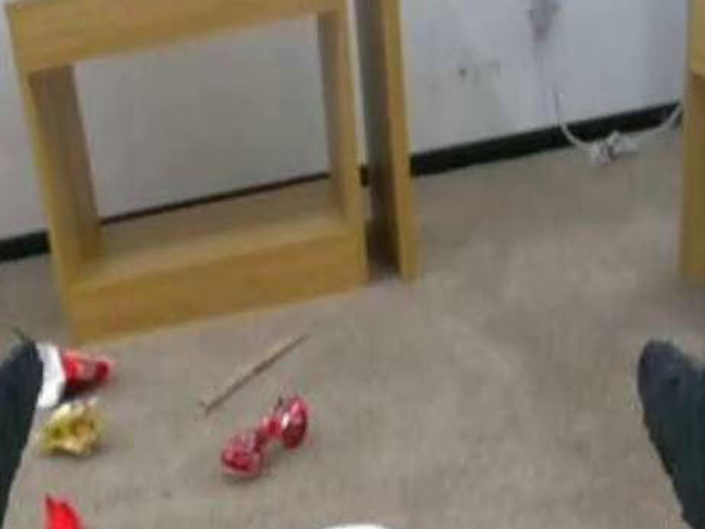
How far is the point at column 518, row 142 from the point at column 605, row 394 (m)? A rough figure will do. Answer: 1.1
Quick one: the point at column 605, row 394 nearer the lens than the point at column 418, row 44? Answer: Yes
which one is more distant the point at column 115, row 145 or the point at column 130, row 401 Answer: point at column 115, row 145
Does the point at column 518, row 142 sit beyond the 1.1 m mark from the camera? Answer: Yes
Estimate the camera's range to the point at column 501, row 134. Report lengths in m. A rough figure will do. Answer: 2.1
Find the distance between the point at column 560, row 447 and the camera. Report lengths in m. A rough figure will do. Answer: 0.9
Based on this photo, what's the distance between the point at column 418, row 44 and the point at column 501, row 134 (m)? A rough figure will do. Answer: 0.3
